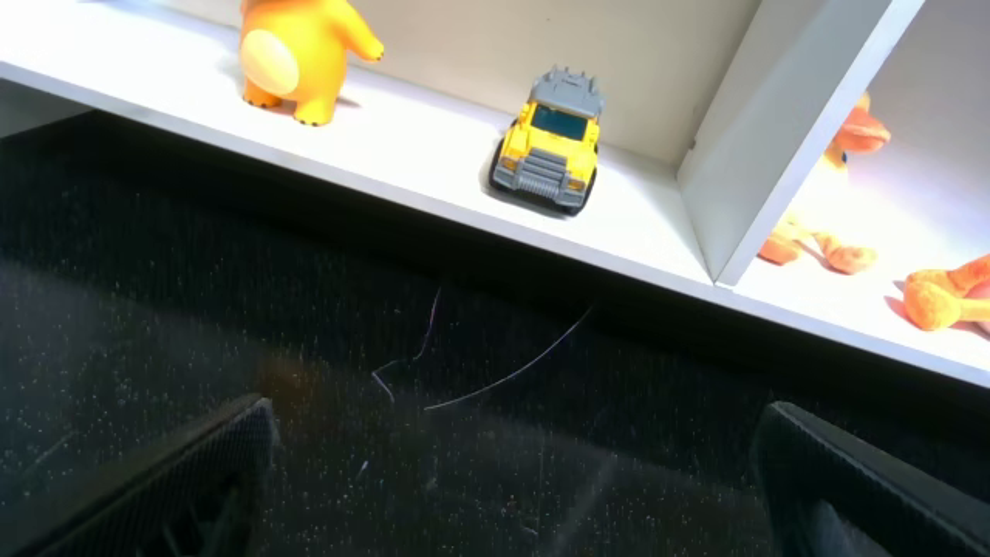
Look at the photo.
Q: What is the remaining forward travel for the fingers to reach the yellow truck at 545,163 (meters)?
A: 0.222 m.
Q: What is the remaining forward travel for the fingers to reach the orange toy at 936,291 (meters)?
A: 0.227 m.
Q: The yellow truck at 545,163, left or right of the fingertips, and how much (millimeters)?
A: 21 mm right.
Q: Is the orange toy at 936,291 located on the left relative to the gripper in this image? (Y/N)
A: N.
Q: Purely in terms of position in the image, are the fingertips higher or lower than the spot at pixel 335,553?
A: Higher.
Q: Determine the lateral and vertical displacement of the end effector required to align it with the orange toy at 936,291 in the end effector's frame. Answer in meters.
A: 0.274 m right and 0.074 m down.
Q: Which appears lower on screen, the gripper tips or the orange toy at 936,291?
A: The gripper tips.
